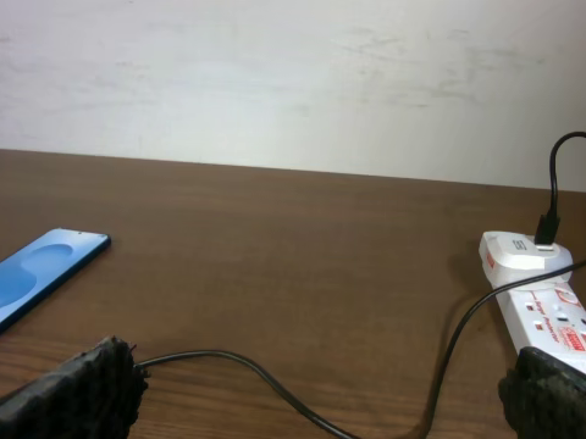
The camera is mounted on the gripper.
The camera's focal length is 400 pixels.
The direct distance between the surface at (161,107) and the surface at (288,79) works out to 20.4 centimetres.
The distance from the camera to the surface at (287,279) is 39.3 centimetres.
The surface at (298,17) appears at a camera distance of 53.0 centimetres.
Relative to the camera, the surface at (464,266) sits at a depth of 41.1 centimetres.
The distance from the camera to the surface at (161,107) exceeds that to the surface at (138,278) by 22.7 centimetres.
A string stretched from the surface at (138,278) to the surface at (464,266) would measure 33.3 centimetres.
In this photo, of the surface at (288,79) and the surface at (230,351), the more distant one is the surface at (288,79).
